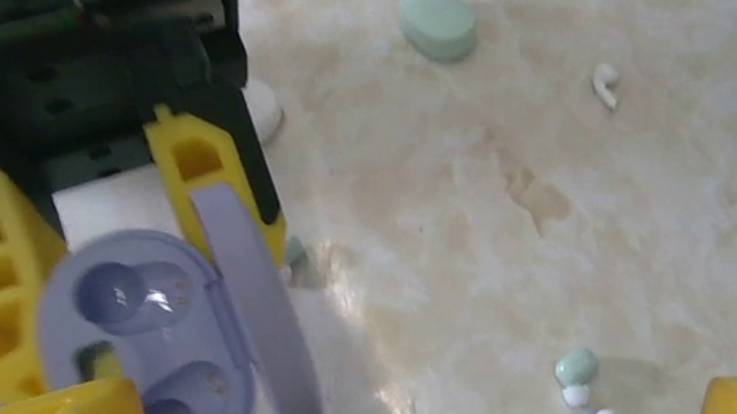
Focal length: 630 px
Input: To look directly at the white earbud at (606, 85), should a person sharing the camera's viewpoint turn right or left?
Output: Right.
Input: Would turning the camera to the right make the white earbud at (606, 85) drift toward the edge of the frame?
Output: No.
